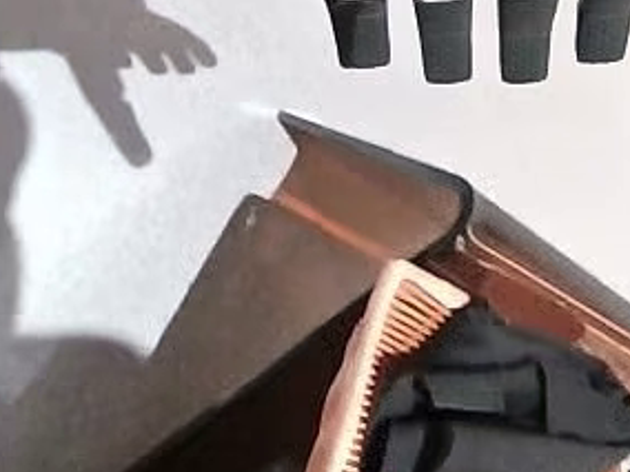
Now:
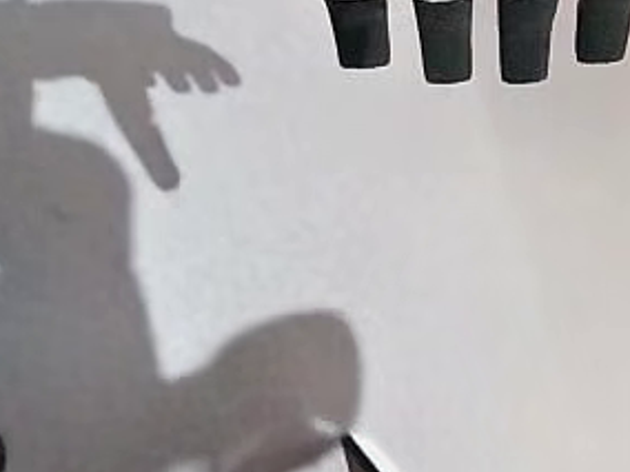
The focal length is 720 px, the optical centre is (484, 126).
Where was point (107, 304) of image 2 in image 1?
out of view
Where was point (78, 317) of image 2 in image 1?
out of view
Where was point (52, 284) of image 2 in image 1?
out of view
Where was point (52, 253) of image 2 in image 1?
out of view
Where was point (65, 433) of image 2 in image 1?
out of view
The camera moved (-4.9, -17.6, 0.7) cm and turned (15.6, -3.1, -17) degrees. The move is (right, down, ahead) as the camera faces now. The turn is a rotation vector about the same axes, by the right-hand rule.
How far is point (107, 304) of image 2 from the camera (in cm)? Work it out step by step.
Same point in image 1: out of view, so can't triangulate
Depth by eye ≈ 58.3 cm
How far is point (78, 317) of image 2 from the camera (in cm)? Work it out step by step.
Same point in image 1: out of view, so can't triangulate
Depth by eye ≈ 57.0 cm
